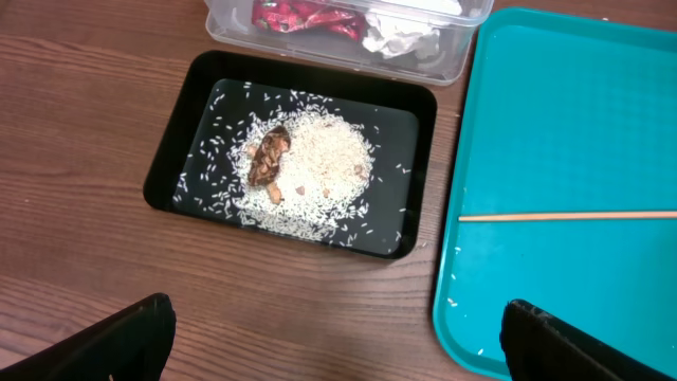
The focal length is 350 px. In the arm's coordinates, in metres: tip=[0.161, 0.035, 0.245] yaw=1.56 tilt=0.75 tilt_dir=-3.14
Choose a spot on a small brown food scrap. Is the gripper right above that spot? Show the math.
Small brown food scrap: at (276, 143)
Going straight down, the gripper lands at: (341, 301)
Offset right in the picture: about -0.071 m
Offset up in the picture: about 0.160 m
Picture right, in the arm's axes = (cos(yaw), sin(yaw)) = (cos(1.56), sin(1.56)) = (0.011, 1.000)
Picture up, in the arm's axes = (-sin(yaw), cos(yaw)) = (-1.000, 0.011)
Move = offset right * picture right + offset up * picture up = -0.071 * (0.011, 1.000) + 0.160 * (-1.000, 0.011) = (-0.161, -0.069) m
Goal = tip + move = (0.161, 0.035) + (-0.161, -0.069) = (0.000, -0.034) m
Length of the move = sqrt((-0.161)^2 + (-0.069)^2) = 0.175 m
Lined up (within 0.02 m)? 0.175 >= 0.02, so no
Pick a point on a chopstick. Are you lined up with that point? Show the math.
Chopstick: at (633, 217)
Going straight down, the gripper lands at: (341, 301)
Offset right in the picture: about 0.299 m
Offset up in the picture: about 0.084 m
Picture right, in the arm's axes = (cos(yaw), sin(yaw)) = (cos(1.56), sin(1.56)) = (0.011, 1.000)
Picture up, in the arm's axes = (-sin(yaw), cos(yaw)) = (-1.000, 0.011)
Move = offset right * picture right + offset up * picture up = 0.299 * (0.011, 1.000) + 0.084 * (-1.000, 0.011) = (-0.081, 0.300) m
Goal = tip + move = (0.161, 0.035) + (-0.081, 0.300) = (0.080, 0.335) m
Length of the move = sqrt((-0.081)^2 + 0.300^2) = 0.311 m
Lined up (within 0.02 m)? 0.311 >= 0.02, so no
